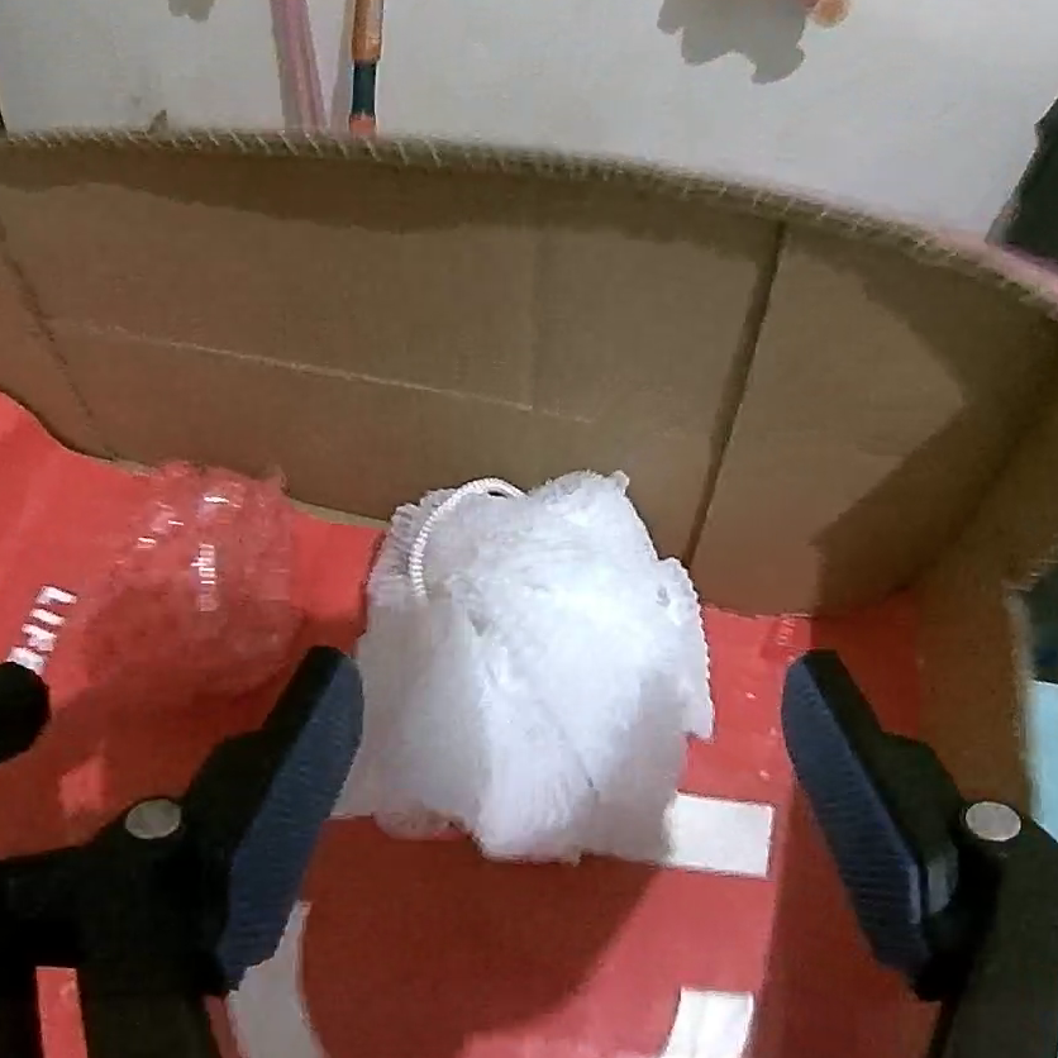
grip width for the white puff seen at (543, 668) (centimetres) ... 8.3
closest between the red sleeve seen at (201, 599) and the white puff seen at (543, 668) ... white puff
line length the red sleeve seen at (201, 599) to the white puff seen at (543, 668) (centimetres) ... 9.0
